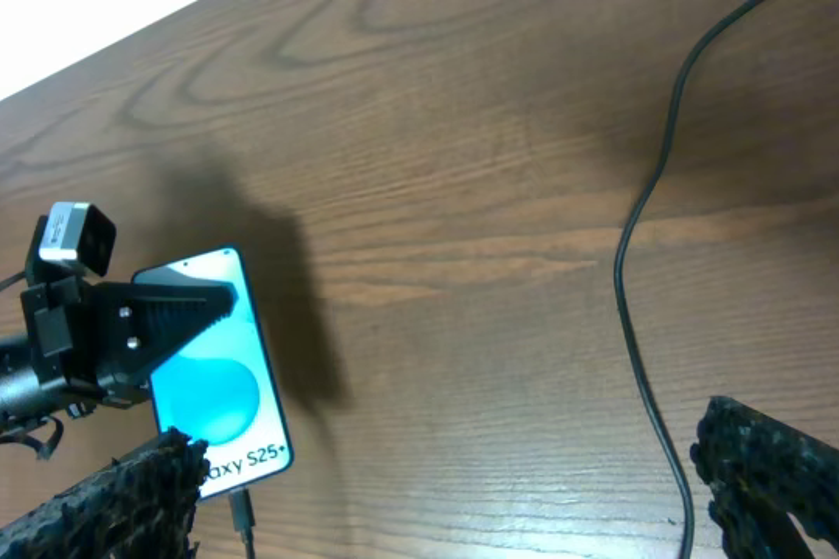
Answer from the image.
how far is the phone away from the gripper tips
No need to be exact. Reply in plain English. -> Estimated at 26 centimetres.
